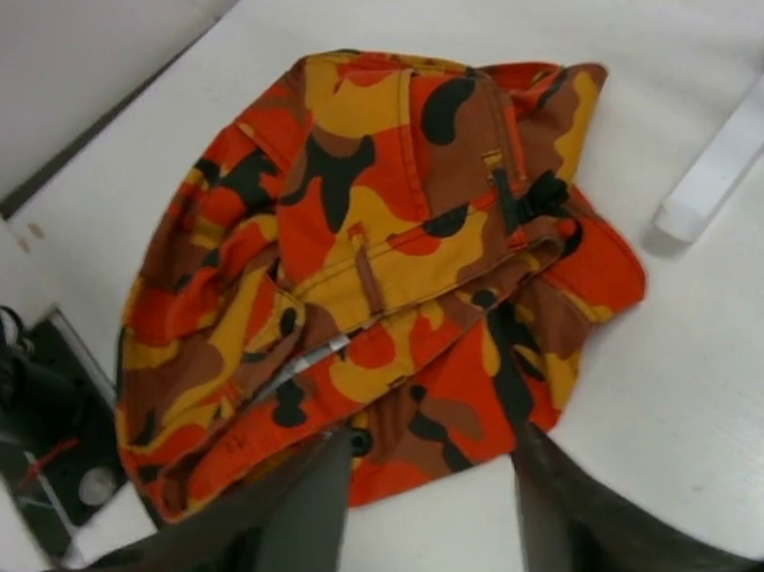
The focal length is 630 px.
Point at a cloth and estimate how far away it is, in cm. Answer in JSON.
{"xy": [389, 203], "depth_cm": 40.6}
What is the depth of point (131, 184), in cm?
60.4
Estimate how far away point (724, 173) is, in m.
0.412
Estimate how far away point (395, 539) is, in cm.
40.4
